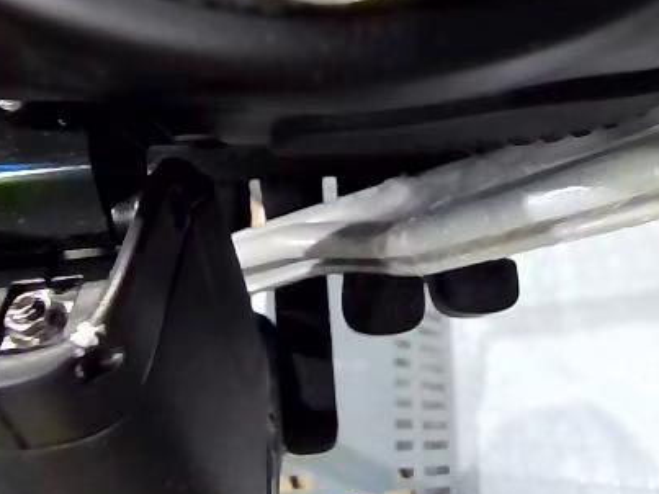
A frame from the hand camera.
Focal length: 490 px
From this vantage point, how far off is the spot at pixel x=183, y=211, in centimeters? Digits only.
5.9
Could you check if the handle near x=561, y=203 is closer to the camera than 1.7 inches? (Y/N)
N
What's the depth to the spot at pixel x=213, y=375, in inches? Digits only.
2.5
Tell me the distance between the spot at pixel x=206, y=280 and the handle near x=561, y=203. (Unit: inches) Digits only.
2.2
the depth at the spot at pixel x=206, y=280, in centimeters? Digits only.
6.3
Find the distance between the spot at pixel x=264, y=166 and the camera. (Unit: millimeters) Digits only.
82
